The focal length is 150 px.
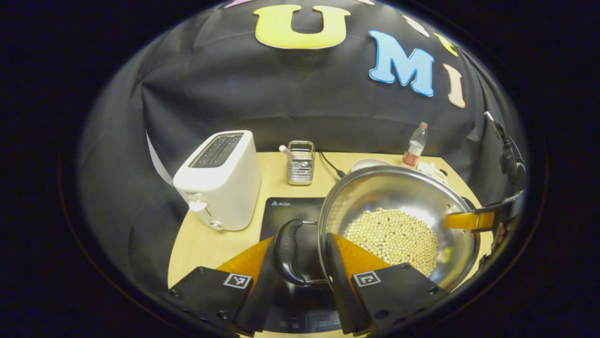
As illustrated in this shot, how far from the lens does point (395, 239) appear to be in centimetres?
18.0

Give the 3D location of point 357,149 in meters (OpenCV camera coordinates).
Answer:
(0.264, -0.106, 0.635)

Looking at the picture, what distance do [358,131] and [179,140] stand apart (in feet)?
2.597

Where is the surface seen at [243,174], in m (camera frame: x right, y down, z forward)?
(-0.125, 0.011, 0.316)

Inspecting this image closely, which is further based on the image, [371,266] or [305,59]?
[305,59]

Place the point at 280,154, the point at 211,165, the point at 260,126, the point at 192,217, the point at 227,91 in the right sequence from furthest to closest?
the point at 280,154
the point at 260,126
the point at 227,91
the point at 192,217
the point at 211,165

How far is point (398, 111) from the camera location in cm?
49.7

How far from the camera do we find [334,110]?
19.99 inches

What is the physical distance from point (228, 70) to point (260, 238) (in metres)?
0.577

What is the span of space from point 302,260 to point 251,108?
52.9cm

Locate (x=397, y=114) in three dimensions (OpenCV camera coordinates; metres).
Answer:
(0.427, -0.277, 0.504)

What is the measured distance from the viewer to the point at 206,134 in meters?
0.518

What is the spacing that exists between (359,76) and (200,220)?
74.8cm

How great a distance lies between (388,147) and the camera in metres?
0.621

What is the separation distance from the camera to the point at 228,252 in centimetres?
27.0

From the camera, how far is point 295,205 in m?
0.334

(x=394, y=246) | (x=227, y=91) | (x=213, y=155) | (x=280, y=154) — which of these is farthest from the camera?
(x=280, y=154)

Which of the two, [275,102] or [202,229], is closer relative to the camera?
[202,229]

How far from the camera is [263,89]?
434 millimetres

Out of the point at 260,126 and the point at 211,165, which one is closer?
the point at 211,165

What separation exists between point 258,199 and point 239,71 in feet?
1.595

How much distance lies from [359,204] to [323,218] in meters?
0.108

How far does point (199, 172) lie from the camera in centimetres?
23.8
